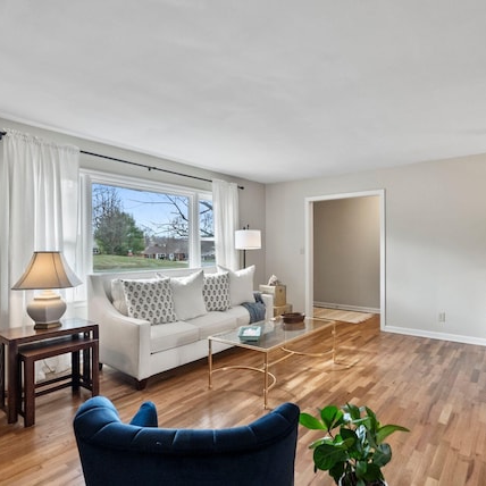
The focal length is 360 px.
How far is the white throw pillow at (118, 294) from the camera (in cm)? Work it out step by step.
Opposite edges: (117, 278), (123, 315)
True size ≈ 36.5 cm
Size in the image = √((123 - 117)² + (315 - 278)²) = 37 px
Depth = focal length · true size / size in the image = 360 · 36.5 / 37 = 355.1 cm
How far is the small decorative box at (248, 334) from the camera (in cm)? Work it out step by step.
Opposite edges: (238, 333), (262, 333)
True size ≈ 21.3 cm
Size in the image = 262 - 238 = 24 px
Depth = focal length · true size / size in the image = 360 · 21.3 / 24 = 319.5 cm
